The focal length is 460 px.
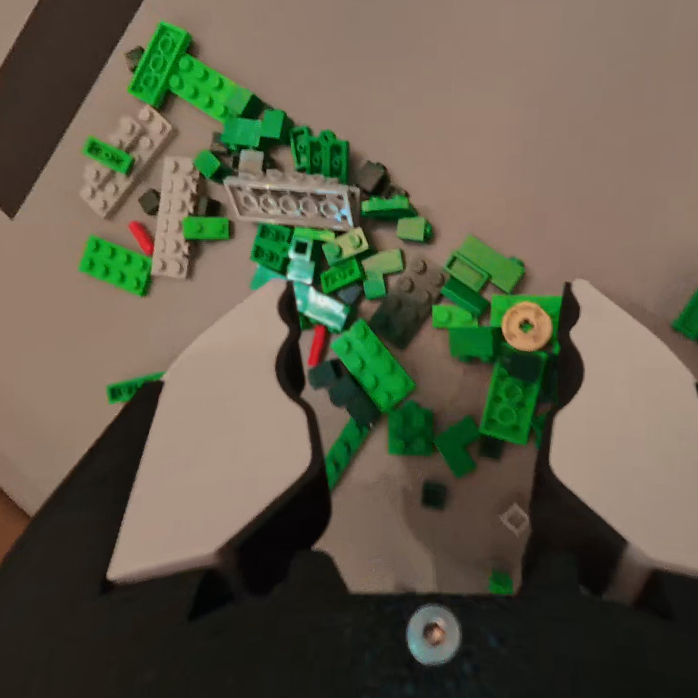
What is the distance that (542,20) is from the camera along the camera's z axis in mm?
144

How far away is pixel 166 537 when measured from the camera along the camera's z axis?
0.230 feet

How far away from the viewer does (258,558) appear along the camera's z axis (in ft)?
0.233

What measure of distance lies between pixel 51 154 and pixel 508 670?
0.831 feet

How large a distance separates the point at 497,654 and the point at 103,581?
1.92 inches

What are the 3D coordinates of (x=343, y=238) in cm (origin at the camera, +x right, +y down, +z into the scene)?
(0.0, -4.1, 16.4)

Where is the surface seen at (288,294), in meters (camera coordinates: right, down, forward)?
(-0.013, -0.015, 0.120)

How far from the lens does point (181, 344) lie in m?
0.202

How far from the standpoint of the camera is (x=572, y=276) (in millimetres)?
146

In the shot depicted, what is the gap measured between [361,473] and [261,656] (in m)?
0.125

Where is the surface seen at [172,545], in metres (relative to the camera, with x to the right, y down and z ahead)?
(-0.022, 0.025, 0.069)

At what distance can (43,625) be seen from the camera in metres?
0.064

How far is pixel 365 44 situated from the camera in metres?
0.167

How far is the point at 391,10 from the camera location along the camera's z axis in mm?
163

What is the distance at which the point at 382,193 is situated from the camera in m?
0.166
